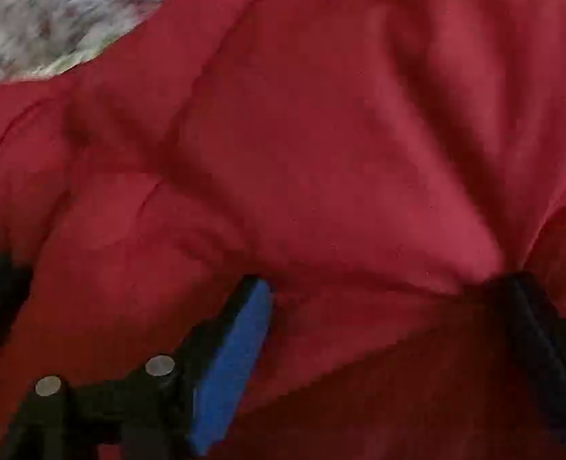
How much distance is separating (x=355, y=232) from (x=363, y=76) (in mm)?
41

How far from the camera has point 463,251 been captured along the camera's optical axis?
0.100 meters

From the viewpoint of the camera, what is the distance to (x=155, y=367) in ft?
0.277

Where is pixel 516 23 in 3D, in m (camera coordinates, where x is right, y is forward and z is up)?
(0.060, 0.088, 0.054)

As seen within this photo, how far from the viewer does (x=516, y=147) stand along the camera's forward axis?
9.2 cm

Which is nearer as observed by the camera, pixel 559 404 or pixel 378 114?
pixel 559 404

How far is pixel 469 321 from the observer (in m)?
0.102

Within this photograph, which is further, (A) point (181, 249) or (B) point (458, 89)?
(A) point (181, 249)

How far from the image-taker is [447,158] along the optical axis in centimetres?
10.0

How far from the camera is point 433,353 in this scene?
100mm

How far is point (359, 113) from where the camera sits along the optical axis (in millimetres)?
105

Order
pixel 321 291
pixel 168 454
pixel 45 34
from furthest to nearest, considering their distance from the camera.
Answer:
pixel 45 34, pixel 321 291, pixel 168 454

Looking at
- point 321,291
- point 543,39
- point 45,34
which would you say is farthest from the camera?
point 45,34

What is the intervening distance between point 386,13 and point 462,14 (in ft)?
0.071

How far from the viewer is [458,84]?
0.309ft

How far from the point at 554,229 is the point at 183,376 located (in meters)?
0.097

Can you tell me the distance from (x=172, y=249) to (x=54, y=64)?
0.384m

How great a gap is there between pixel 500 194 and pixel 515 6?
52mm

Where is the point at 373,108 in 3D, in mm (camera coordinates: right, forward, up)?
(23, 103, 31)

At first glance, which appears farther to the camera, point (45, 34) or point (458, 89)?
point (45, 34)

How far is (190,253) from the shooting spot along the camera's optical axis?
0.436 ft

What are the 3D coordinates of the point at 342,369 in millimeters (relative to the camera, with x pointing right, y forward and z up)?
(14, 107, -38)

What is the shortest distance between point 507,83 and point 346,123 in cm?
4.4
